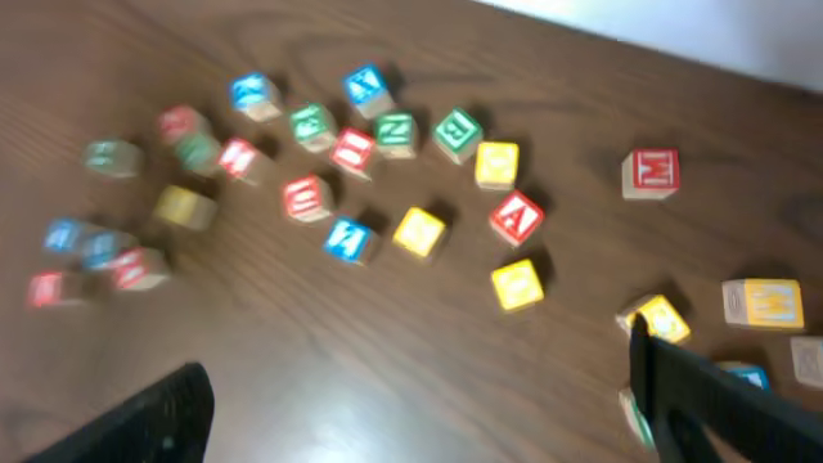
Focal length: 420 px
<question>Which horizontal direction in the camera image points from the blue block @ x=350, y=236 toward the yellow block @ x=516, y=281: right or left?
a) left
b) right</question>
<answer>b</answer>
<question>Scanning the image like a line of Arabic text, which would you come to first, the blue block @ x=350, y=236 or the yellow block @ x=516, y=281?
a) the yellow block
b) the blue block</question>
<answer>a</answer>
